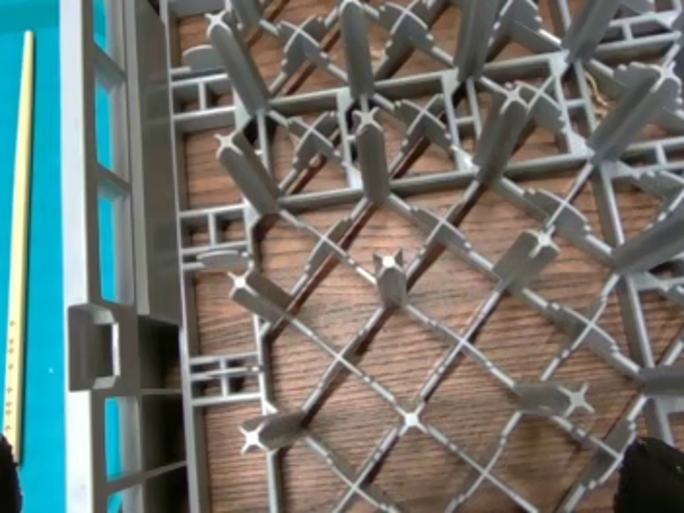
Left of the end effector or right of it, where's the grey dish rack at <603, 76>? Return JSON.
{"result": "right"}
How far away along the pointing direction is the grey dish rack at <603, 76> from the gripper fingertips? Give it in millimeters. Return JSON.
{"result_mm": 237}
